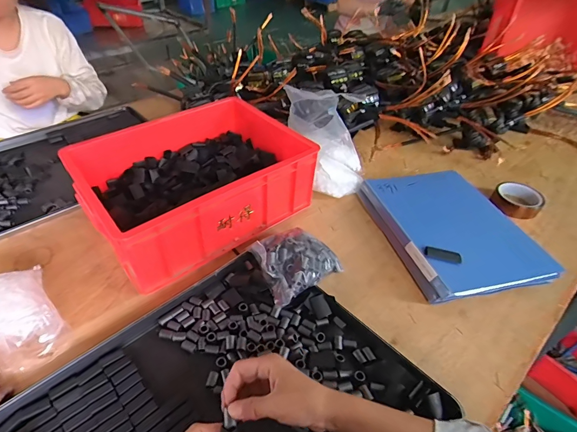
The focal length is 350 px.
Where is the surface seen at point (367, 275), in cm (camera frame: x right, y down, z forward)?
(14.0, 10.6, 63.4)

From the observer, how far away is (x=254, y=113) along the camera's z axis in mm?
757

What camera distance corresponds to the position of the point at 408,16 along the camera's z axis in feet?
6.512

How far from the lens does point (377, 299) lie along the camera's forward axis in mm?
595

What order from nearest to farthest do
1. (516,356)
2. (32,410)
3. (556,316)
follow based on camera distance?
(32,410) → (516,356) → (556,316)

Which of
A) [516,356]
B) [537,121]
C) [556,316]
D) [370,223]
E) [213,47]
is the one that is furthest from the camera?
[213,47]

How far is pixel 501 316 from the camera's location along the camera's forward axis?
1.915 ft

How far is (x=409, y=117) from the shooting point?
976 millimetres

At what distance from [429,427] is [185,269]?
0.416 metres

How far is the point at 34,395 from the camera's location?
0.428m

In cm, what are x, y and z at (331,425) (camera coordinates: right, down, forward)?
(4.5, 22.5, 37.9)

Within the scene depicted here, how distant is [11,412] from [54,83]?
93.5cm

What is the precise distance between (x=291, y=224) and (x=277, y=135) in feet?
0.617

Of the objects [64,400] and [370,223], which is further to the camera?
[370,223]

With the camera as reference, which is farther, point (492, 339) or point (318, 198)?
point (318, 198)

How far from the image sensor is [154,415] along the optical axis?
42.4cm

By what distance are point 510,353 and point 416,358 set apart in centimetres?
13.9

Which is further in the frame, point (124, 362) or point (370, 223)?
point (370, 223)

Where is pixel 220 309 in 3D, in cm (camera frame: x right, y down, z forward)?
(-10.8, 14.9, 54.8)

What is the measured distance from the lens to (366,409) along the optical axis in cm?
38.0

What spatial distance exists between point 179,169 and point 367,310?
466 millimetres

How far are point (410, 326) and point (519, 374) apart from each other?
15.0 centimetres

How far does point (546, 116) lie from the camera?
3.854 feet
